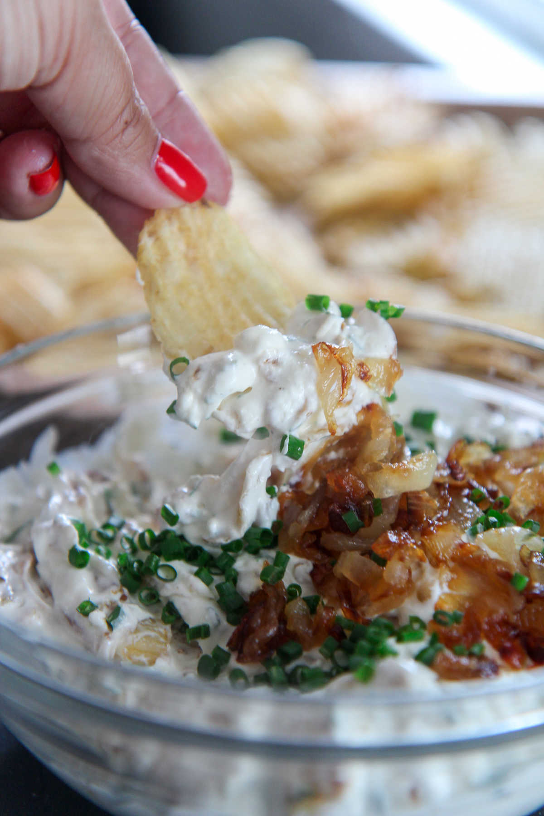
Is pixel (415, 633) nearer to the camera than the ridged potato chip at pixel (205, 280), or the other way round?
[A] the ridged potato chip at pixel (205, 280) [B] pixel (415, 633)
-> B
Is pixel (308, 468) in front of pixel (477, 636), as seen from the camera?
[A] Yes [B] No
-> B
From the camera, how far is pixel (212, 333)?
[A] 11 inches [B] 22 inches
-> A
